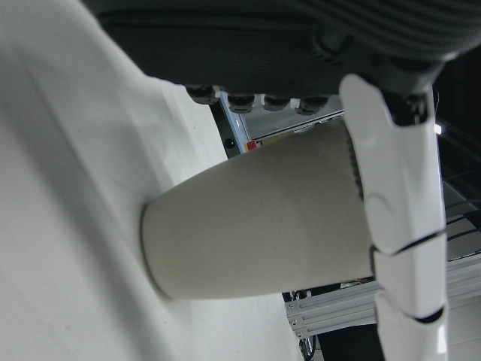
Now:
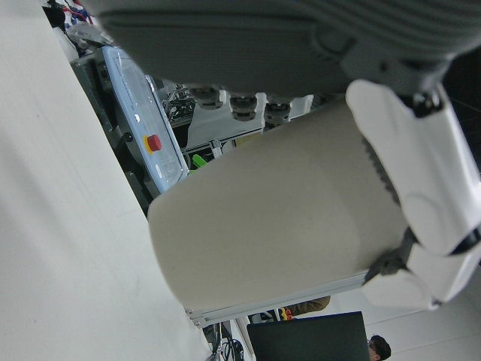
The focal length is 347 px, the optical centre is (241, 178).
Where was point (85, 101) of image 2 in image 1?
[208, 108]
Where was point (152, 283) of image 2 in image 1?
[270, 297]
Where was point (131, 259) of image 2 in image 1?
hidden
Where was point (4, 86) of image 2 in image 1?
[175, 97]
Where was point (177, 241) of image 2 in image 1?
out of view
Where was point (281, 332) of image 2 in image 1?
[355, 339]
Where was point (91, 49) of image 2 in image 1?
hidden
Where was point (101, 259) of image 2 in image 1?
hidden
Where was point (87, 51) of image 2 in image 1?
hidden
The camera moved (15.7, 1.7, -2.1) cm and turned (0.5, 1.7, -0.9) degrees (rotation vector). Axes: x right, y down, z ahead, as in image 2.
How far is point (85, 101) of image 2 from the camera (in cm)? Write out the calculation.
In image 1: (208, 108)
Lens distortion: small
With the camera's turn undone = (208, 108) rotated by (-0.5, -1.7, 0.9) degrees = (199, 110)
Disparity in x = 199 - 85 = 114 px
Pixels from centre = 199 - 241 = -42 px
Depth = (focal length * move right - pixels from centre * move ahead) / disparity = (347 * 15.7 - (-42) * (-2.1)) / 114 = (5447.9 - 88.2) / 114 = 5359.7 / 114 = 47.0 cm
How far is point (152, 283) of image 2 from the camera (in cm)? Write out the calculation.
In image 1: (270, 297)
Lens distortion: small
With the camera's turn undone = (270, 297) rotated by (-0.5, -1.7, 0.9) degrees = (258, 301)
Disparity in x = 258 - 152 = 106 px
Pixels from centre = 258 - 241 = 17 px
Depth = (focal length * move right - pixels from centre * move ahead) / disparity = (347 * 15.7 - 17 * (-2.1)) / 106 = (5447.9 - (-35.7)) / 106 = 5483.6 / 106 = 51.7 cm
